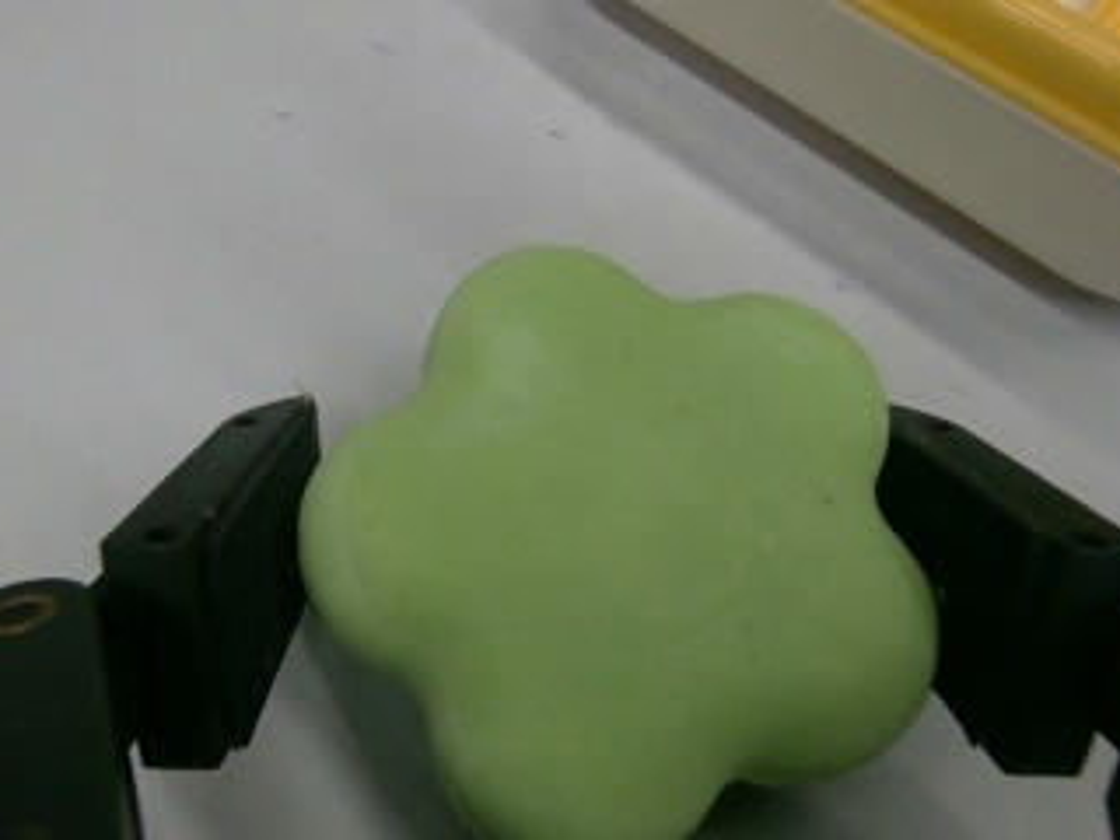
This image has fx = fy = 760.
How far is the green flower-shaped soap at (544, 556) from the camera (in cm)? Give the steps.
Physical size: about 5.2 cm
Opposite edges: (321, 610), (873, 479)
Size in pixels = sqrt((873 - 321)^2 + (610 - 479)^2) = 567 px
Depth = focal length * physical size / size in pixels = 760 * 5.2 / 567 = 7.0 cm
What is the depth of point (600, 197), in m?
0.13
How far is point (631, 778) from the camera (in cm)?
6.1
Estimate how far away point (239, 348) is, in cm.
11.5
